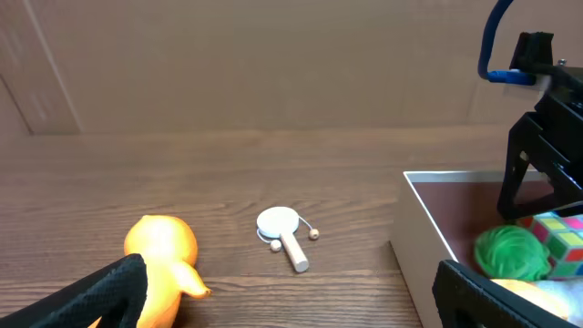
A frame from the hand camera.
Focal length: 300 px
- Which direction, right or left, would the wooden handle need to go to end up on the other side of the orange toy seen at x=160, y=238 as seen by the camera? Answer in JSON.
- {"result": "left"}
- If the orange toy started tipping sideways toward the wooden handle, which side of the orange toy, left or right as the camera sees it, would need a brace? Answer in JSON.
- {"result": "right"}
